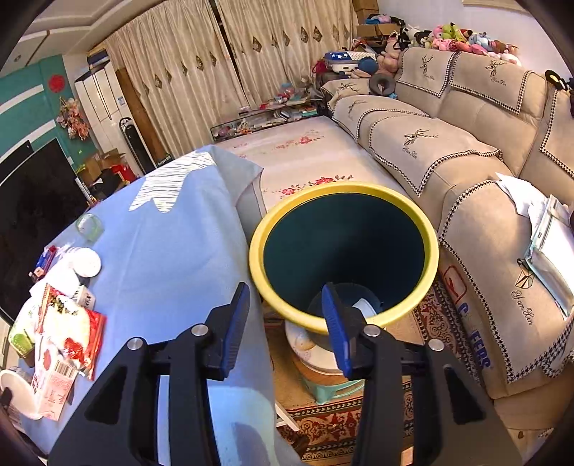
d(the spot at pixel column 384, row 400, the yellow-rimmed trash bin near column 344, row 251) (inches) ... 14
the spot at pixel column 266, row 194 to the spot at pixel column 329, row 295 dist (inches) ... 45
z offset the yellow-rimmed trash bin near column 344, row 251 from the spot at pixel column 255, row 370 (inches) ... 10
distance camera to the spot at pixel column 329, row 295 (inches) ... 4
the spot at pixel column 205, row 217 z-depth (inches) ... 11
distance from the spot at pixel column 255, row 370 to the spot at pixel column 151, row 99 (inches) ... 119
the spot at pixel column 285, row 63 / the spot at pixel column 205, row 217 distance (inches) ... 105
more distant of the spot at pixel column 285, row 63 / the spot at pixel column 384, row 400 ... spot at pixel column 285, row 63
